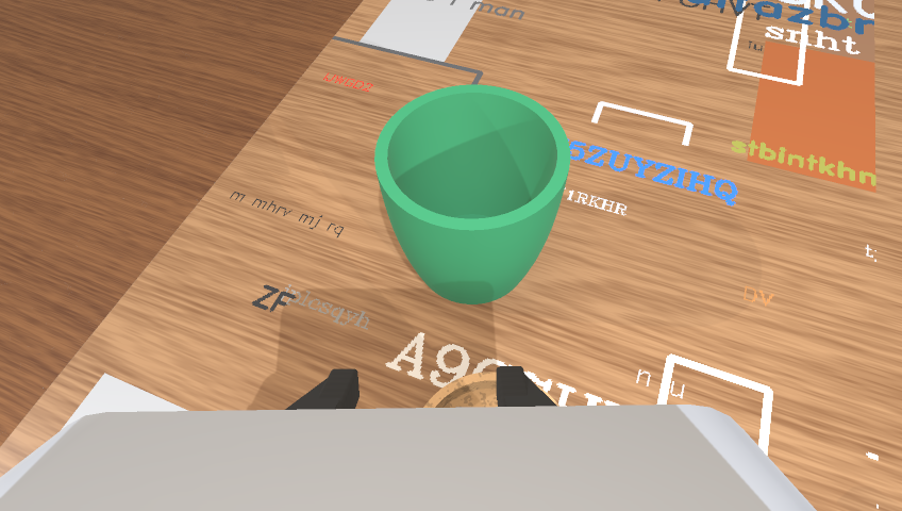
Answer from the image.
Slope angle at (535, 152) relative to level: 87 deg
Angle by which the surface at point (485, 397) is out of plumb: 90 deg
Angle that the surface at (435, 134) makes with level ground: 87 deg
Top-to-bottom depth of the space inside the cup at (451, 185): 0.070m
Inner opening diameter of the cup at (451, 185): 0.063m
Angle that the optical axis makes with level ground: 57 deg
